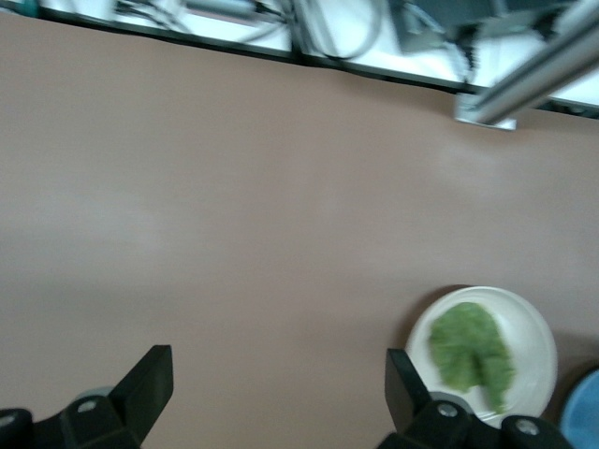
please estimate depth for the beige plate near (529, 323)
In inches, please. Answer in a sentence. From the lens, the beige plate near (529, 323) is about 18.5 inches away.
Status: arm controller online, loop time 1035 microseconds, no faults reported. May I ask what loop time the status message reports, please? 1035 microseconds
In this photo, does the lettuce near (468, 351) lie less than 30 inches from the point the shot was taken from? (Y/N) Y
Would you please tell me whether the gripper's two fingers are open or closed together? Open, spread apart
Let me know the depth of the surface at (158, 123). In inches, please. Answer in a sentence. The distance from the camera to the surface at (158, 123) comes out to 18.3 inches.
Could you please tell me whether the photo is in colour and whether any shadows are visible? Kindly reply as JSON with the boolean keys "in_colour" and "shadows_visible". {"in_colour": true, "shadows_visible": true}
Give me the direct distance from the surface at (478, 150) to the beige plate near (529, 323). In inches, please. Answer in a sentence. Measured in 3D, the distance from the surface at (478, 150) to the beige plate near (529, 323) is 9.4 inches.
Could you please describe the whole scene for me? A gripper with two black fingers is over a smooth, pinkish-beige surface. Near the right side there is a pale round plate with a green, leafy-looking item on it, and part of a blue round object shows at the edge. Cables and a metal bar can be seen along the top.
